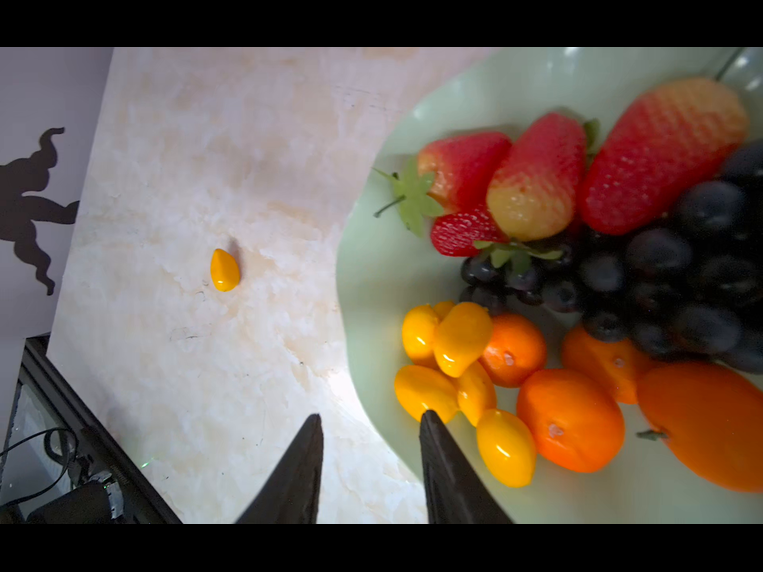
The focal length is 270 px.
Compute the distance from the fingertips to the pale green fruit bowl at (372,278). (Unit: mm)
The gap is 88 millimeters.
